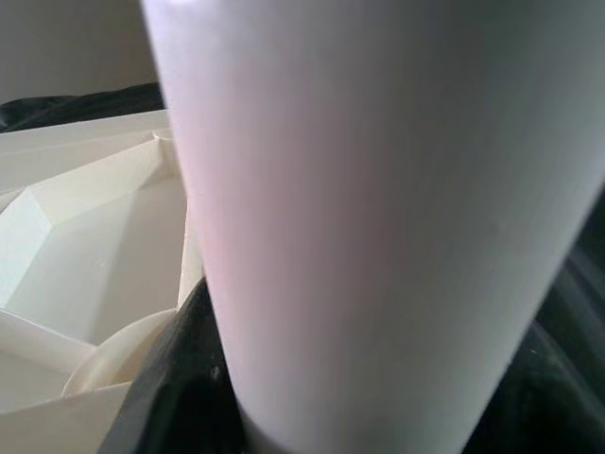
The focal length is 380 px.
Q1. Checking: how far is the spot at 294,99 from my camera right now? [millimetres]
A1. about 45 mm

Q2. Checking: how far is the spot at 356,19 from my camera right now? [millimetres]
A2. about 40 mm

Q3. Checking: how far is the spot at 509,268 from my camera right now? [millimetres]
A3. about 54 mm

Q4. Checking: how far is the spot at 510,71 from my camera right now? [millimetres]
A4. about 42 mm

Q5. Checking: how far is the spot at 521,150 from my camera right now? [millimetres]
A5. about 46 mm

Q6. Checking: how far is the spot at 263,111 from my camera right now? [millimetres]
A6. about 46 mm

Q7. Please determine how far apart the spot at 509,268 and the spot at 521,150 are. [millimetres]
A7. about 18 mm

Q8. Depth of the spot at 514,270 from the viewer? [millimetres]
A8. about 55 mm

